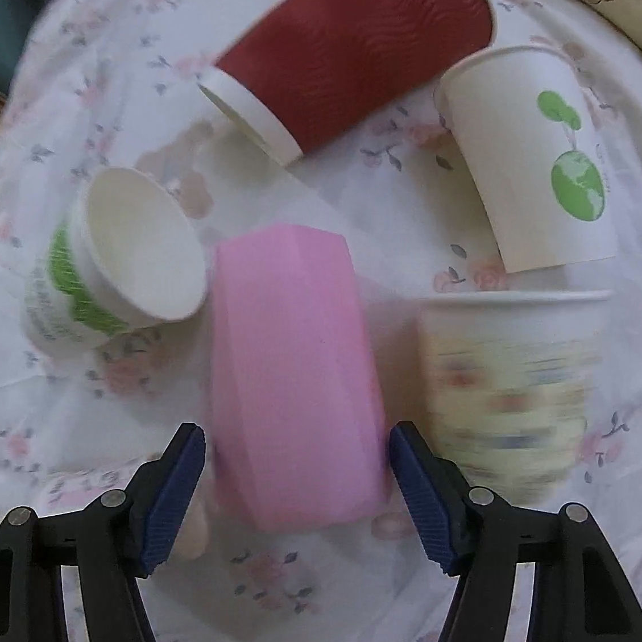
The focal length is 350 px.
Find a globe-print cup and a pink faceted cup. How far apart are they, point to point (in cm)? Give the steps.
Globe-print cup: at (539, 154), depth ≈ 8.4 cm
Pink faceted cup: at (294, 371), depth ≈ 10.0 cm
Offset in the image plane ≈ 10.7 cm
Depth offset = 10.0 - 8.4 = 1.6 cm
Total distance = sqrt(offset in the image plane^2 + depth offset^2) = sqrt(10.7^2 + 1.6^2) = 10.8 cm
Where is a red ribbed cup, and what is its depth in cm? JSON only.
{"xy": [351, 46], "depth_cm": 10.1}
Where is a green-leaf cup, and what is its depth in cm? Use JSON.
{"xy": [112, 268], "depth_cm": 10.6}
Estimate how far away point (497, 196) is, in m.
0.106
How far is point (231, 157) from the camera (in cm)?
16.1
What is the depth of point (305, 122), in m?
0.122
